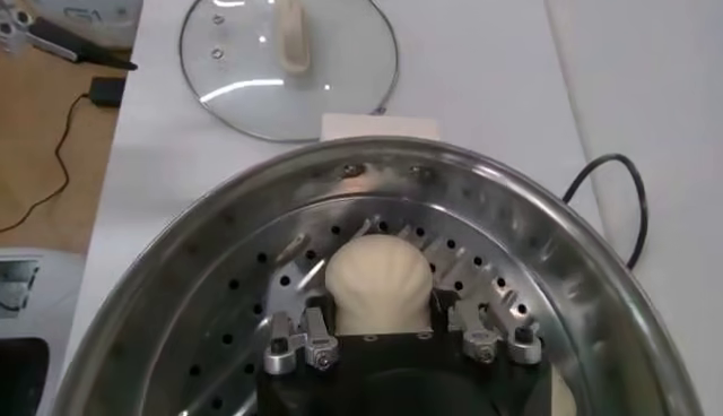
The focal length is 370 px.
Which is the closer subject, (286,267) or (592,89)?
(286,267)

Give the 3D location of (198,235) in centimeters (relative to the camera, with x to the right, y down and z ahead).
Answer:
(-8.7, 1.1, 19.4)

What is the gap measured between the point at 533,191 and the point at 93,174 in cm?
130.5

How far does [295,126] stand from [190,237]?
0.28m

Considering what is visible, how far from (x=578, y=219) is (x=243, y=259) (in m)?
0.20

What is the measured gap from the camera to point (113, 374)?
17.5cm

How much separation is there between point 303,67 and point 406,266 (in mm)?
313

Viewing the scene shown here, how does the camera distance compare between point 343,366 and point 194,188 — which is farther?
point 194,188

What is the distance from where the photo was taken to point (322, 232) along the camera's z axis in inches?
10.27

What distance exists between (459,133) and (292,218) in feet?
1.02

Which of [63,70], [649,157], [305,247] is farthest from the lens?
[63,70]

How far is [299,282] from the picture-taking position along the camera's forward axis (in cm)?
25.2

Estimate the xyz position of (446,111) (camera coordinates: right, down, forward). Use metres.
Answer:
(0.109, -0.138, 0.496)

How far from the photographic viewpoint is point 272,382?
139 millimetres

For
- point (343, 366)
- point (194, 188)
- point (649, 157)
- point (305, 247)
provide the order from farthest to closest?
point (649, 157) > point (194, 188) > point (305, 247) > point (343, 366)

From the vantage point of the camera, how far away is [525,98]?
1.716 ft

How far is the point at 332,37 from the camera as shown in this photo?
1.604 feet

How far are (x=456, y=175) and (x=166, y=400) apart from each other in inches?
8.48

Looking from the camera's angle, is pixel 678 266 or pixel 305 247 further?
pixel 678 266

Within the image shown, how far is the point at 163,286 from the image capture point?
7.58 inches

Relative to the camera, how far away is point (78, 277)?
834 millimetres

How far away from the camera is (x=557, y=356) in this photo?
0.24 metres

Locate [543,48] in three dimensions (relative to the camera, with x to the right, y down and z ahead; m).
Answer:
(0.272, -0.253, 0.560)
